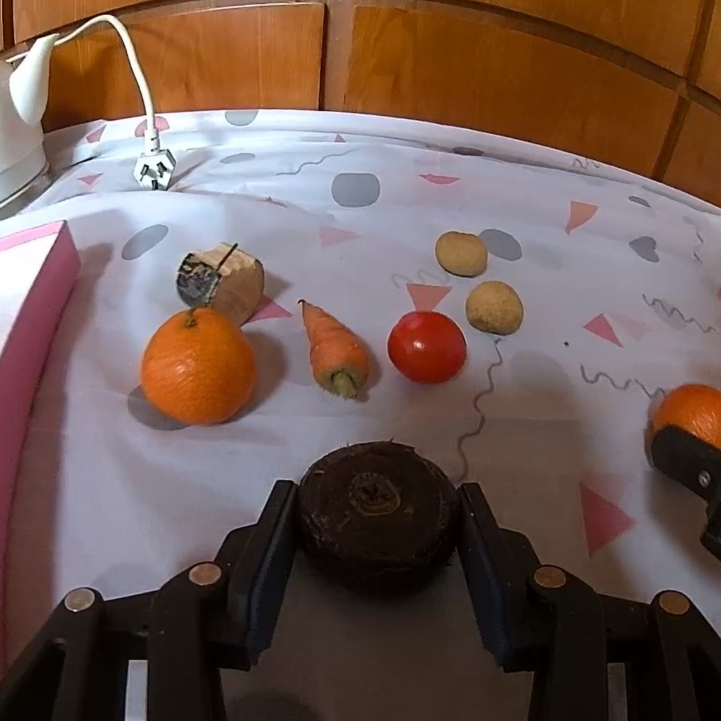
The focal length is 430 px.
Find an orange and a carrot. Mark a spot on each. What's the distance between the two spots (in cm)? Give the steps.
Orange: at (197, 361), depth ≈ 12.7 cm
Carrot: at (337, 355), depth ≈ 15.3 cm
Gap in the image plane ≈ 4.2 cm
Depth gap = 15.3 - 12.7 = 2.6 cm
Straight-line distance = √(gap in the image plane² + depth gap²) = √(4.2² + 2.6²) = 4.9 cm
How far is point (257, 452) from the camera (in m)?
0.139
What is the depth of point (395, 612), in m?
0.109
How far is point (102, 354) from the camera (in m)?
0.155
